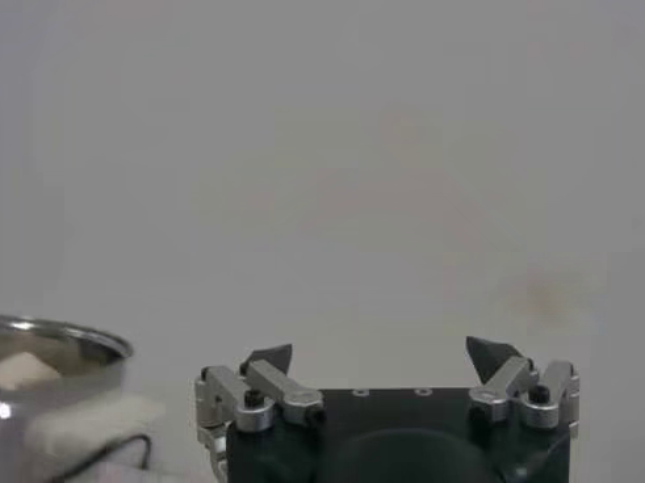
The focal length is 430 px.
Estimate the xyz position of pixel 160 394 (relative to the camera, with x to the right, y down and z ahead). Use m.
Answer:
(-0.233, 0.222, 0.645)

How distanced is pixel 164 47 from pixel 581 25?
655 mm

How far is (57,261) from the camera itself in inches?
28.74

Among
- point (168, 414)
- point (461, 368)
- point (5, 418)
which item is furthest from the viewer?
point (168, 414)

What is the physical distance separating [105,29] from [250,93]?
0.294 meters

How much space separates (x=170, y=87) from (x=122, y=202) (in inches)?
8.02

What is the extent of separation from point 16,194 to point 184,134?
1.011ft

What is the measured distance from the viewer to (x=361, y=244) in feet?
2.023

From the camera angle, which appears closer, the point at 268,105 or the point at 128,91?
the point at 268,105

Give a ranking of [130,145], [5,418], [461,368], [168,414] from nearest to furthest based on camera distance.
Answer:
[5,418] → [461,368] → [168,414] → [130,145]

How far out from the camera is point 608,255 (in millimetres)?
555

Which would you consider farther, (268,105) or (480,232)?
(268,105)

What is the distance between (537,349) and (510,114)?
333mm

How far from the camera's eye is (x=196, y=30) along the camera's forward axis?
2.414 feet

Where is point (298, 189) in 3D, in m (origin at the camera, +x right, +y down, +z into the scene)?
(-0.033, -0.076, 0.647)

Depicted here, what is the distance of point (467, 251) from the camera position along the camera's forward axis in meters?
0.589

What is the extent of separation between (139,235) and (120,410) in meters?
0.427

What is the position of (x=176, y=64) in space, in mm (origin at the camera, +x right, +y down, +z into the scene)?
(-237, -290, 738)

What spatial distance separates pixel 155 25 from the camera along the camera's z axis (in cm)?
75.7

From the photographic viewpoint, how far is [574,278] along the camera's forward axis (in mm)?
559

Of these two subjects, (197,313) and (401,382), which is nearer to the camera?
(401,382)

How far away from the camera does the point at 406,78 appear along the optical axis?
0.642 metres

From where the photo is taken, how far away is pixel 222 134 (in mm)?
692
